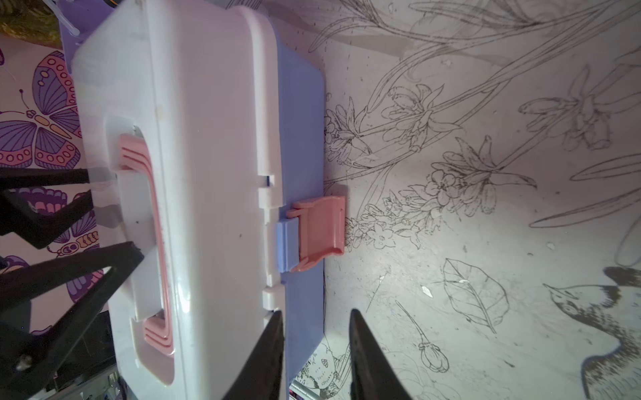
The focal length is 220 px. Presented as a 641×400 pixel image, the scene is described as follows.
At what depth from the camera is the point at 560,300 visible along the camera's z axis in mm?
128

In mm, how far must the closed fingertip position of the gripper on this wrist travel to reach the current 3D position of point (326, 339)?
157

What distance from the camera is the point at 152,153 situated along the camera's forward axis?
0.10 meters

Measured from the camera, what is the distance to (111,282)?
13.1 centimetres

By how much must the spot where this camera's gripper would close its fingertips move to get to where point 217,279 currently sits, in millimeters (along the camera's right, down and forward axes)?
(-50, -11, 20)

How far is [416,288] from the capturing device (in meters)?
0.17

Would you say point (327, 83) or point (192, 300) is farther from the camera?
point (327, 83)

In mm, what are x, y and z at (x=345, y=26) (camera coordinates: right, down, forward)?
(24, -124, 175)

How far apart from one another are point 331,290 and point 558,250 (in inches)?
6.31

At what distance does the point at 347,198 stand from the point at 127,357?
8.13 inches

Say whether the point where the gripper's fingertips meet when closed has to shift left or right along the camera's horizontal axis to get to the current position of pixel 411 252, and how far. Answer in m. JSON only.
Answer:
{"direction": "right", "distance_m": 0.072}

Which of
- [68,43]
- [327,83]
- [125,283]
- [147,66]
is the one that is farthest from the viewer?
[68,43]

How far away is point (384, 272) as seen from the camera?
0.604ft

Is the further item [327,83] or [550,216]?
[327,83]

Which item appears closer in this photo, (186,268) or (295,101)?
(186,268)

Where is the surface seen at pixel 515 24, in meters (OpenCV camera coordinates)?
(0.111, -0.088, 0.123)

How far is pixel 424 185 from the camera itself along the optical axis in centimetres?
15.9

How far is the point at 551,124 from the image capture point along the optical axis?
4.76 inches

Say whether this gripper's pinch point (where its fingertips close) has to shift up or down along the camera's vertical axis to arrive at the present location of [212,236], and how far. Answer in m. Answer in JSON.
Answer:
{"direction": "up", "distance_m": 0.032}

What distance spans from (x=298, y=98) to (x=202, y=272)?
0.12m

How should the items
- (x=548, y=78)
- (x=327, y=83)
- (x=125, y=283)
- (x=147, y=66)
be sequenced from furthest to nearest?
1. (x=327, y=83)
2. (x=125, y=283)
3. (x=548, y=78)
4. (x=147, y=66)

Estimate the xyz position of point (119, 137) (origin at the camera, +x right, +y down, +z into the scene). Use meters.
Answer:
(-0.119, -0.033, 0.137)

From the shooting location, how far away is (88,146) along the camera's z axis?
16.1 cm

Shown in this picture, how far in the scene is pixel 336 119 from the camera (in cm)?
19.0

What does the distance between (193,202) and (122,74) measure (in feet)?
0.23

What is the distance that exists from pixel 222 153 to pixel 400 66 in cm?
13.3

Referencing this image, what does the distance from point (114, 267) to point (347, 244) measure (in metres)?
0.16
